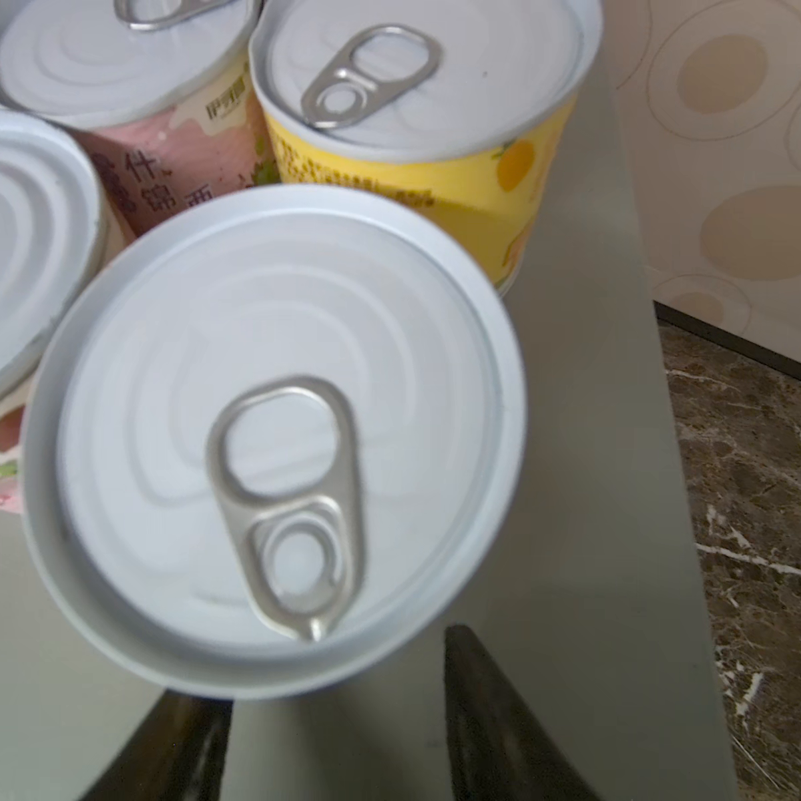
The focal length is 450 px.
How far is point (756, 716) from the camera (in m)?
0.37
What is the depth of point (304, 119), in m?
0.09
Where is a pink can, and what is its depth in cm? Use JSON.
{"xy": [149, 87], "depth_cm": 10.4}
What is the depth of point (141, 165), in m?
0.11
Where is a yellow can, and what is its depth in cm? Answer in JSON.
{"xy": [412, 112], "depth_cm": 9.1}
